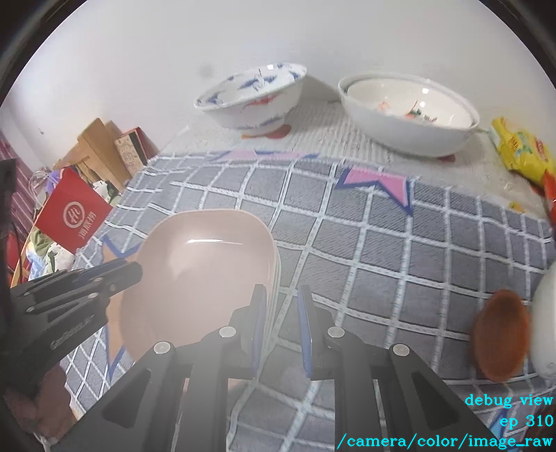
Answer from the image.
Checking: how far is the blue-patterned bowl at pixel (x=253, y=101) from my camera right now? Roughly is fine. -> Around 0.22 meters
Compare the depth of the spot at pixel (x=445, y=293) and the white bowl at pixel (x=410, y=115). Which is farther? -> The white bowl at pixel (x=410, y=115)
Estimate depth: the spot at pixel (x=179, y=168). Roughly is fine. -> Around 0.30 meters
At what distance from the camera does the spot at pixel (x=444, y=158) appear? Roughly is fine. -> Around 0.21 meters
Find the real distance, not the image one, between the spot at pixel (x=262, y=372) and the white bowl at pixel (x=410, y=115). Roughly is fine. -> Around 0.37 meters
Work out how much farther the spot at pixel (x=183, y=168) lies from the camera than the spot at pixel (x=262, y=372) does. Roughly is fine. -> Around 0.17 meters
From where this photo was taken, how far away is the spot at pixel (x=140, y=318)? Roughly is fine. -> Around 0.14 meters
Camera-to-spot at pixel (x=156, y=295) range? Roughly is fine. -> Around 0.16 meters
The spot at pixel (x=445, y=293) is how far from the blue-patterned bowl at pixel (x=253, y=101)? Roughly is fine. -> Around 0.28 meters
